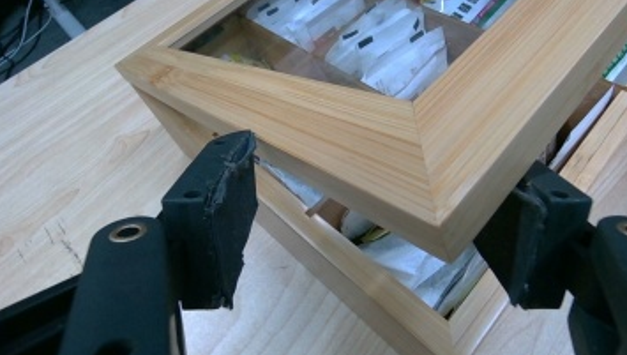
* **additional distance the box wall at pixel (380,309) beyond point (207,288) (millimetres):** 59
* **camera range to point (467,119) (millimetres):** 86
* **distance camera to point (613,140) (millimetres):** 156
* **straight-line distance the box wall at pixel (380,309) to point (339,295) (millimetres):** 66
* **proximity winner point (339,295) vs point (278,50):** point (339,295)
